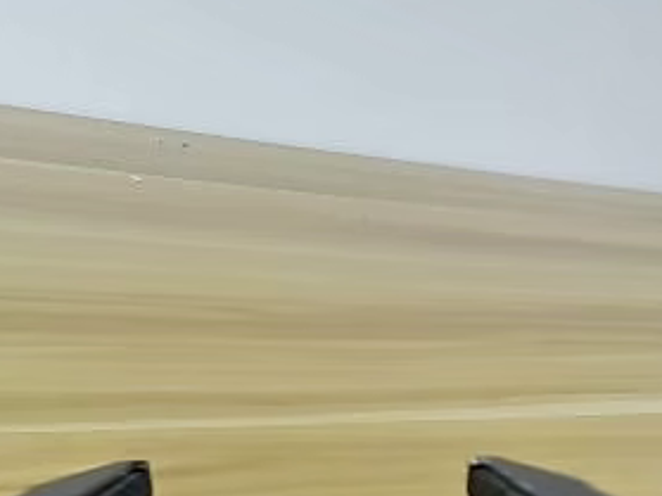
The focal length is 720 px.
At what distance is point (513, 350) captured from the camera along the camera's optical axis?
33.7 cm

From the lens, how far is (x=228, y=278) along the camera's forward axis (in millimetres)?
348

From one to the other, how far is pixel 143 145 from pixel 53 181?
0.375ft

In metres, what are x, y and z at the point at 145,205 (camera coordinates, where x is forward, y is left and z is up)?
(0.427, 0.108, 0.024)

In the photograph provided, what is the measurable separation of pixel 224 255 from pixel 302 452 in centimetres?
17.0

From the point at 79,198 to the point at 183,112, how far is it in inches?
7.51

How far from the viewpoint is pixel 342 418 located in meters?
0.248

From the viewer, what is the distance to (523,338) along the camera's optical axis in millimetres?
351

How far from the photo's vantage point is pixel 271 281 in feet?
1.168

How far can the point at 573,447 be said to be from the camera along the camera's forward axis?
26.2cm

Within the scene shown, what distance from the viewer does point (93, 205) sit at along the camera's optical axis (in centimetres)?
40.7

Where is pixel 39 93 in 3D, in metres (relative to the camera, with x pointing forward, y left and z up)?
(0.546, 0.213, 0.110)

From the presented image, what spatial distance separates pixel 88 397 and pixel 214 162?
0.327 metres

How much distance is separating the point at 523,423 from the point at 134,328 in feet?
0.513

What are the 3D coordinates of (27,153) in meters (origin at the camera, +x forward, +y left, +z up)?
(0.470, 0.194, 0.059)

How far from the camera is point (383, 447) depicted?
0.236 metres

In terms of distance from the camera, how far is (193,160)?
0.531 m
